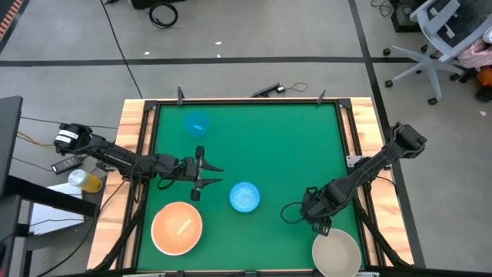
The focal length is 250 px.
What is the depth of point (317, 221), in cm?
80.8
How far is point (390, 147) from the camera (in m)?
0.644
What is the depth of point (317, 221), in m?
0.809
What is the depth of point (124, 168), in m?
0.875
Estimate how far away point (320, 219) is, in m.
0.828
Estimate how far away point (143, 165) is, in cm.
80.1
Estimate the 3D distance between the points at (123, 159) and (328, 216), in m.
0.692
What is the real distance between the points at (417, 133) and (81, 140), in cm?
96.9
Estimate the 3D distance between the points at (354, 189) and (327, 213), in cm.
17.5
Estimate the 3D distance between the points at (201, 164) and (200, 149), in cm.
5.1
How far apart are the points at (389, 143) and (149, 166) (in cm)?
72.5
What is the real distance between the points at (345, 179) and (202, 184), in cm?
44.2
